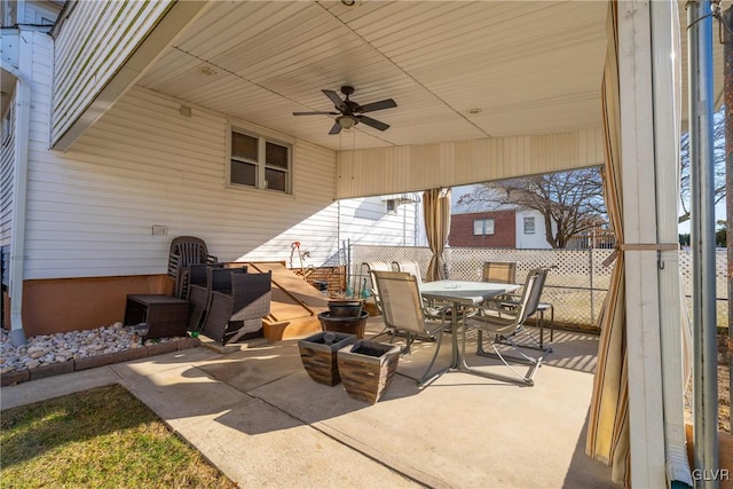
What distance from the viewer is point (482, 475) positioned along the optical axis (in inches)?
72.7

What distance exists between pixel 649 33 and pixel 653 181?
63 centimetres

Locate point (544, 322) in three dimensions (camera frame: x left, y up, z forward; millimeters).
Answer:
(-2838, -1241, 5473)

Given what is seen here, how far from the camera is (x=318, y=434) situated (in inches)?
88.2

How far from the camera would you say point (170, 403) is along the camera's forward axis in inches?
104

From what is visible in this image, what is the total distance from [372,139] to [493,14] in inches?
159

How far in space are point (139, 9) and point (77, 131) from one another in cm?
216

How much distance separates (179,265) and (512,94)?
5179 millimetres

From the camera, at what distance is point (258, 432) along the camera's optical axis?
89.0 inches

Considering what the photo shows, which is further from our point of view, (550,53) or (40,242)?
(40,242)

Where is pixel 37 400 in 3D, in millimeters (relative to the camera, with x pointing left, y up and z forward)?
(2577, -1219, 2688)

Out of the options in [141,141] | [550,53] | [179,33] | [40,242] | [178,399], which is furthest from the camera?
[141,141]

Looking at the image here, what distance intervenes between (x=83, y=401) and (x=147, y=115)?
409 cm

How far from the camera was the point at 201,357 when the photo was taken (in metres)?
3.77

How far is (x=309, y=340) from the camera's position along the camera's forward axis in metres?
3.20

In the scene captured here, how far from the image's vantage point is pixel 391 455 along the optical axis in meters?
2.03

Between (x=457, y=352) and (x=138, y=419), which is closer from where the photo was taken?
(x=138, y=419)

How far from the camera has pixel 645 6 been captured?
4.81ft

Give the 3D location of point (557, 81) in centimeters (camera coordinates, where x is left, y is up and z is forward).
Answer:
(-217, 185, 391)

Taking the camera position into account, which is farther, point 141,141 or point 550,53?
point 141,141

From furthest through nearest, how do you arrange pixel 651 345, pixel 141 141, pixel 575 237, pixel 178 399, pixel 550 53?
pixel 575 237
pixel 141 141
pixel 550 53
pixel 178 399
pixel 651 345

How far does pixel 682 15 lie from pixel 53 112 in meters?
6.65

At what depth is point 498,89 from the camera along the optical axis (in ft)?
13.9
